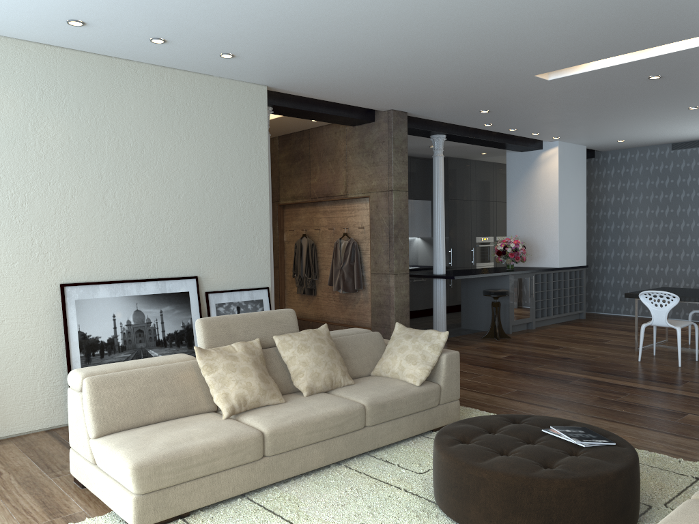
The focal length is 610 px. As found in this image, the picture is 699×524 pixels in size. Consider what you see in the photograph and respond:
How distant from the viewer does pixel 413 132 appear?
27.1 ft

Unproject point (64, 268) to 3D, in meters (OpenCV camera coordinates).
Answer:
(-2.26, 0.05, 4.80)

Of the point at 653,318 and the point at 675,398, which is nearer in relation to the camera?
the point at 675,398

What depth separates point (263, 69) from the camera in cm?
547

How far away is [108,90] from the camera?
500cm

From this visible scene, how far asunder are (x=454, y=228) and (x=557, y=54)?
6.61 meters

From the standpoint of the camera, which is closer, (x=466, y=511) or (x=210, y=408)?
(x=466, y=511)

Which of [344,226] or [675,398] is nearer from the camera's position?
[675,398]

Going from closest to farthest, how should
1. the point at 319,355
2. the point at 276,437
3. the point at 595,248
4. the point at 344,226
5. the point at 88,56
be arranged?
the point at 276,437, the point at 319,355, the point at 88,56, the point at 344,226, the point at 595,248

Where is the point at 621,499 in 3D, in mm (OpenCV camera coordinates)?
(1268, 1109, 2822)

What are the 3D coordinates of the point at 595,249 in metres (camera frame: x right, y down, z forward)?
(4.59, -0.24, 11.29)

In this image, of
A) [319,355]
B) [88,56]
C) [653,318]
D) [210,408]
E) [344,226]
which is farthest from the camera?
[344,226]

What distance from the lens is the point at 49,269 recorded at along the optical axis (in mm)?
4724

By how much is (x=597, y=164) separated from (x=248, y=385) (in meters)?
9.44

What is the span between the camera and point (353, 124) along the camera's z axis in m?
7.60

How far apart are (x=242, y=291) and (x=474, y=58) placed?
119 inches

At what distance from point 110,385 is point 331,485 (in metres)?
1.40

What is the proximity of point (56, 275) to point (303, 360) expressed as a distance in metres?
2.14

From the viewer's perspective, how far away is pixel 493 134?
9.09m

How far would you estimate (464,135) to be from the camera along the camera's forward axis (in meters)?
8.62

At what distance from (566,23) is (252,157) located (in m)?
3.05

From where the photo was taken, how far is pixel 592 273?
11343 millimetres

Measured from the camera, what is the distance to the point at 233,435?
335 centimetres
